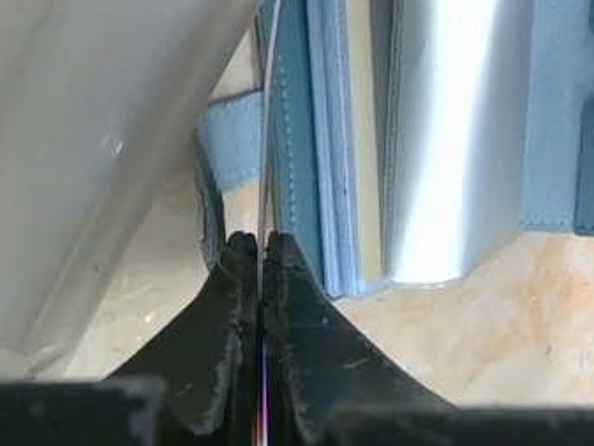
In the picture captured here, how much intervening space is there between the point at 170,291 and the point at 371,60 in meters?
0.073

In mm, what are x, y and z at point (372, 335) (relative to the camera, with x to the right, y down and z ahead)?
(22, 33, 229)

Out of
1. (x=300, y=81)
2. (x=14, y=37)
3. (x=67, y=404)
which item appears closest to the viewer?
(x=67, y=404)

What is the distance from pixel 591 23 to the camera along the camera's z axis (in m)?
0.205

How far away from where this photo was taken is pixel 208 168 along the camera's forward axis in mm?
176

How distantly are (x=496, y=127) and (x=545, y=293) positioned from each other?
0.303ft

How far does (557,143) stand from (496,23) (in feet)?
0.185

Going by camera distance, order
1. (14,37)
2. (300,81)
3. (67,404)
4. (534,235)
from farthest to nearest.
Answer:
(534,235) → (300,81) → (14,37) → (67,404)

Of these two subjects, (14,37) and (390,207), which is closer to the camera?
(14,37)

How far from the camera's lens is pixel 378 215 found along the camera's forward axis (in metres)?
0.197

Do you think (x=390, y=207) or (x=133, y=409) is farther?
(x=390, y=207)

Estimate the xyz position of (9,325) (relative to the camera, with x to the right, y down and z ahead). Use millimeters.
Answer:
(-56, 20, 147)

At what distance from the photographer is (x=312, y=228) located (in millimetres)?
195

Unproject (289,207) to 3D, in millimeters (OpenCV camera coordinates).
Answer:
(-2, -4, 189)

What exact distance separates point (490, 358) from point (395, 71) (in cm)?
12.3

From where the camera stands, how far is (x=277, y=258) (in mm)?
133

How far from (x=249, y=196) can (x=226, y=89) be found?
0.027 m

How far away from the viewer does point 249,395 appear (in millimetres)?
84

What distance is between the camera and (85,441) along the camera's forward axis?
0.034m

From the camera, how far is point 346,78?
177 millimetres

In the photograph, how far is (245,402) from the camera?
0.080 m

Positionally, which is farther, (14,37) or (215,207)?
(215,207)

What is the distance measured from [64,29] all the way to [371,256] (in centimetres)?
9.7
